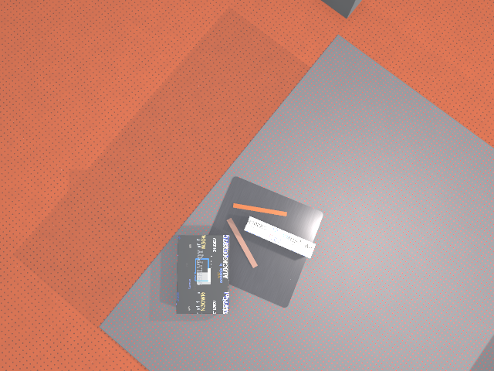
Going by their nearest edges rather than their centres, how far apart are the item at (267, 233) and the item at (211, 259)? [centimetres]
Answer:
4.8
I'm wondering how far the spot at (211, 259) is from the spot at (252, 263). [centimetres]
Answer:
13.6
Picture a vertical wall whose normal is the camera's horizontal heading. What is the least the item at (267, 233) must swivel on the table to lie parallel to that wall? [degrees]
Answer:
23
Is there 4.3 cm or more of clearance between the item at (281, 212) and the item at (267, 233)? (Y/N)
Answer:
N
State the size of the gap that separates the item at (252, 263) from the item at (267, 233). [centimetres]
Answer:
1.6
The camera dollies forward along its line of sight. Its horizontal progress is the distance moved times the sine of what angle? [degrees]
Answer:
7
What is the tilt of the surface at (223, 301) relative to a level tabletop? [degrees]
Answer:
0
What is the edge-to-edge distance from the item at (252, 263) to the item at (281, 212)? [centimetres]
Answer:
3.3
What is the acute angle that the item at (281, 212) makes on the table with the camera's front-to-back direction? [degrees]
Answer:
82
